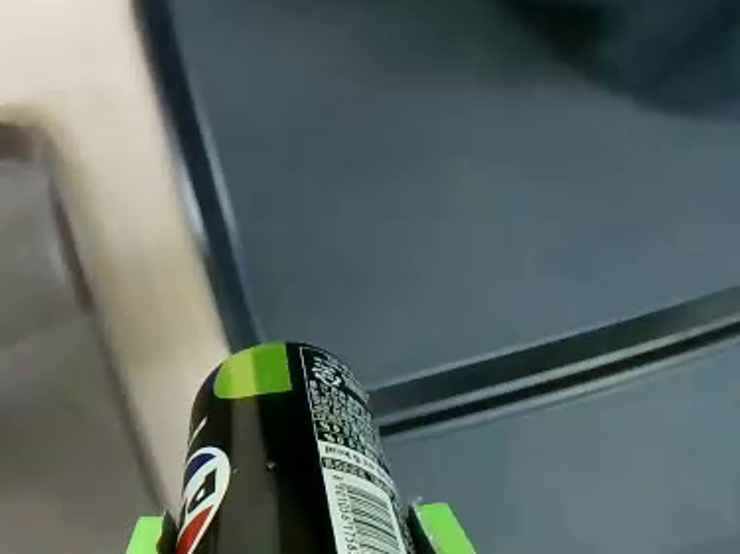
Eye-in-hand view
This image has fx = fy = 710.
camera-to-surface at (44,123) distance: 0.30 m
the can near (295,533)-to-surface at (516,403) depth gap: 0.24 m
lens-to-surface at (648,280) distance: 0.35 m
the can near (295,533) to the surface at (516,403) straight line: 0.26 m
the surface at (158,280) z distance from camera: 0.32 m
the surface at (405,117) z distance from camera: 0.32 m
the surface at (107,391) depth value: 0.33 m
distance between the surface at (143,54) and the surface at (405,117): 0.12 m
